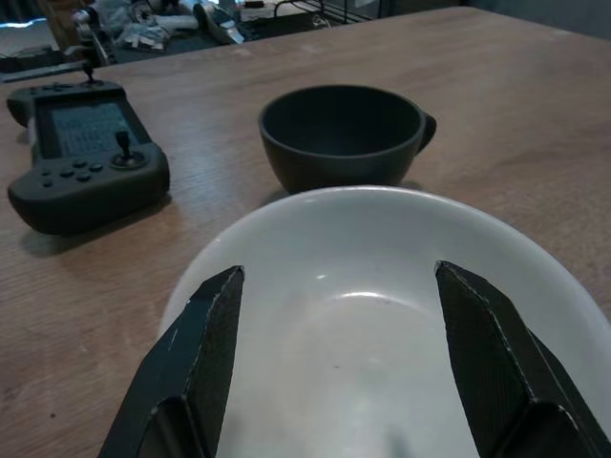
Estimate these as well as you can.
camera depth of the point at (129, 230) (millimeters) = 252
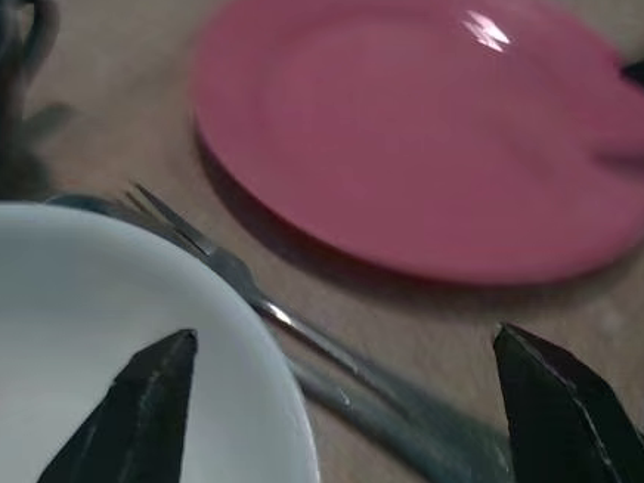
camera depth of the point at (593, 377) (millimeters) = 88
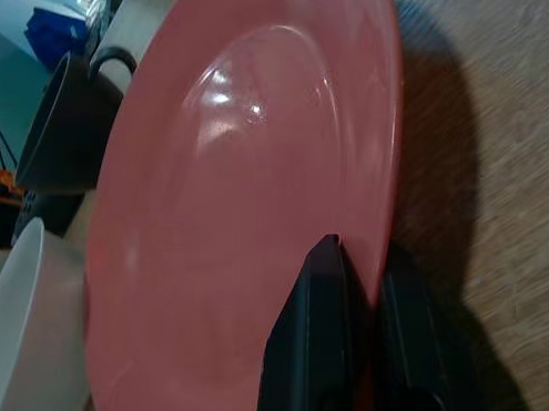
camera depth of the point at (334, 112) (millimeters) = 127
